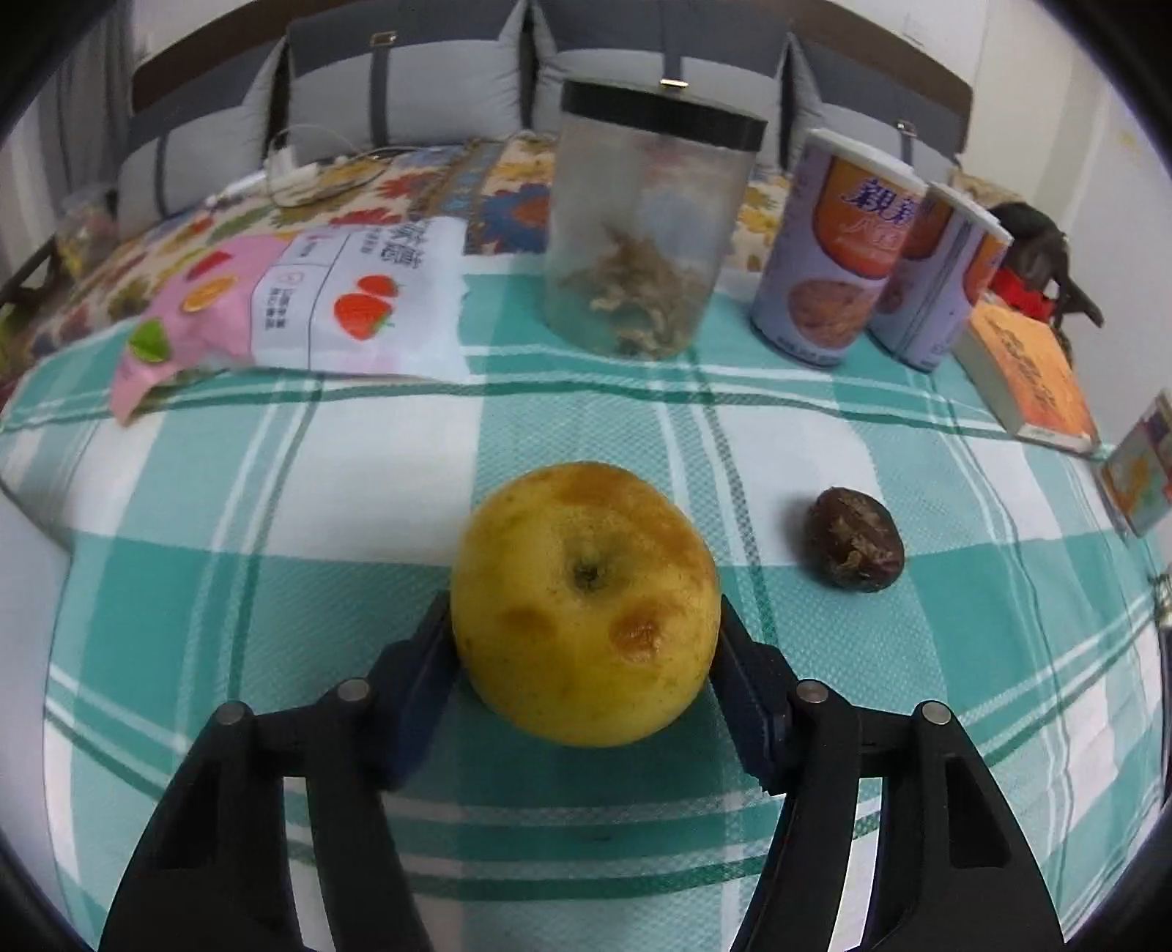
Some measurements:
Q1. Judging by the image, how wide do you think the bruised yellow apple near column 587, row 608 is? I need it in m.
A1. It's about 0.057 m across.

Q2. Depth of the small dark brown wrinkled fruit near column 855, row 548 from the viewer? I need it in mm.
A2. Maybe 126 mm.

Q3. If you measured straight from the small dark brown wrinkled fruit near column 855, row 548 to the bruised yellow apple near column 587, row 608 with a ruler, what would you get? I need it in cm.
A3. That's roughly 9.8 cm.

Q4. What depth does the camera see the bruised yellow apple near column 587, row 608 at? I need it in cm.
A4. The bruised yellow apple near column 587, row 608 sits about 8.2 cm away.

